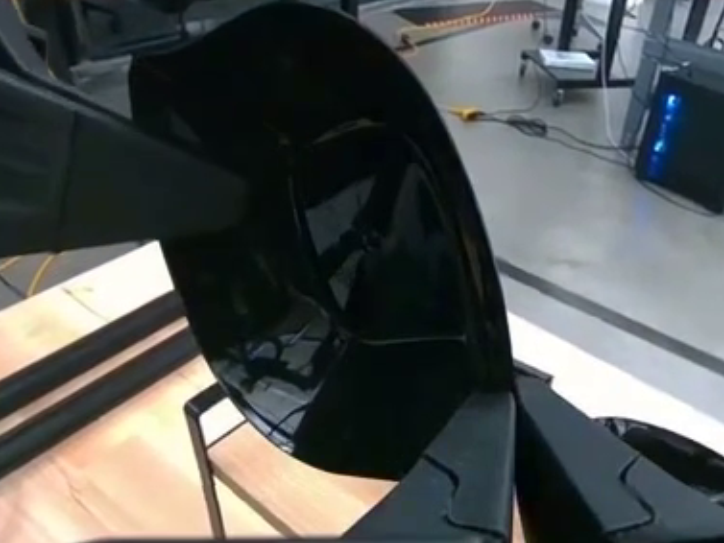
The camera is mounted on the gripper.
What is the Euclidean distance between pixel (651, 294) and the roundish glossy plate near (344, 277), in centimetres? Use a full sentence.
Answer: A straight line from pixel (651, 294) to the roundish glossy plate near (344, 277) would be 215.3 cm long.
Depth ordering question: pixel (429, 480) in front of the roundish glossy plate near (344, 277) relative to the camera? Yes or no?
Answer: yes
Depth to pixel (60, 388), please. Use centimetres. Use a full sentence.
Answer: Measured from the camera, pixel (60, 388) is 54.2 cm away.
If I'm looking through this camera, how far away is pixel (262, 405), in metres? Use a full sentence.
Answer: Measured from the camera, pixel (262, 405) is 0.145 m away.
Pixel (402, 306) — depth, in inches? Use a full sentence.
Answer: The camera sees pixel (402, 306) at a depth of 5.2 in.
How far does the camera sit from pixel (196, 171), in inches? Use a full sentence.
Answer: The distance between the lens and pixel (196, 171) is 5.6 in.
